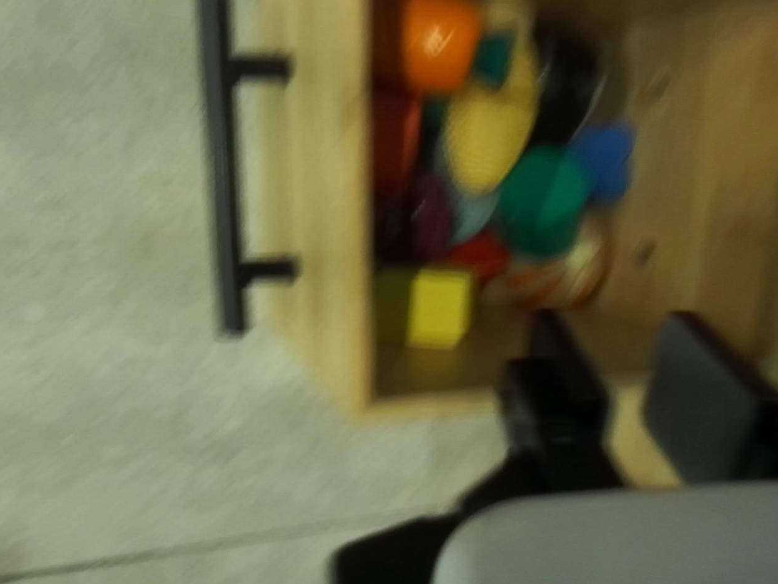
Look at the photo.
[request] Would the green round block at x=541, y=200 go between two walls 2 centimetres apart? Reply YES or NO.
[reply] NO
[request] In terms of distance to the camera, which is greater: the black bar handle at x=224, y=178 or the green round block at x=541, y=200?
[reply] the green round block
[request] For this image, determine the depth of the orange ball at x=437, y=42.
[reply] 24.2 centimetres
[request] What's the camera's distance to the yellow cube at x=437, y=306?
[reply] 28.1 centimetres
